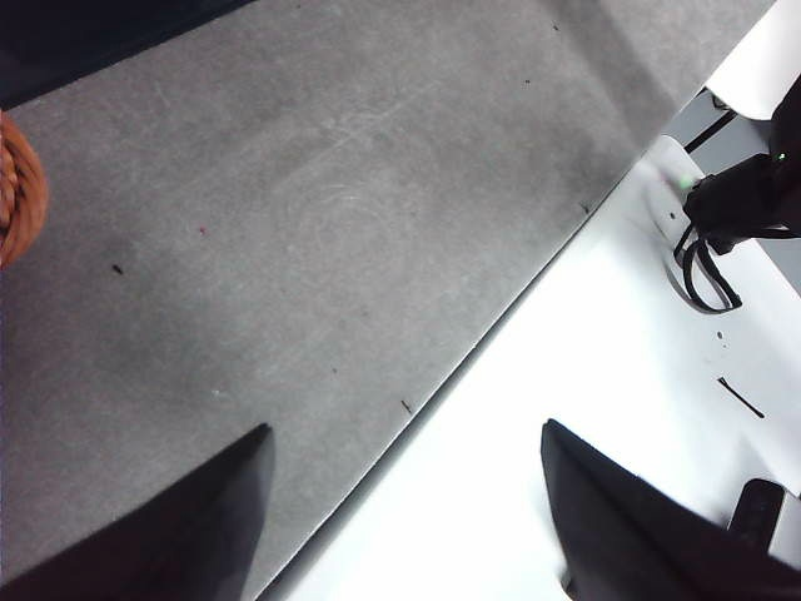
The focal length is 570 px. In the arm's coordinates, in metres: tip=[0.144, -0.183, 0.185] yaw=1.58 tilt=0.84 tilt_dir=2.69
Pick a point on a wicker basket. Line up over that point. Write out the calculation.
Wicker basket: pixel (23, 187)
Spot straight below the gripper: (254, 486)
Offset right in the picture ≈ -0.101 m
Offset up in the picture ≈ 0.091 m
Picture right, in the arm's axes = (cos(yaw), sin(yaw)) = (cos(1.58), sin(1.58)) = (-0.009, 1.000)
Picture up, in the arm's axes = (-sin(yaw), cos(yaw)) = (-1.000, -0.009)
Move = offset right × picture right + offset up × picture up = -0.101 × (-0.009, 1.000) + 0.091 × (-1.000, -0.009) = (-0.090, -0.102) m
Target = tip + move = (0.144, -0.183) + (-0.090, -0.102) = (0.054, -0.285) m
Length of the move = √((-0.090)² + (-0.102)²) = 0.136 m
Lined up to begin with (within 0.02 m)? 0.136 ≥ 0.02, so no
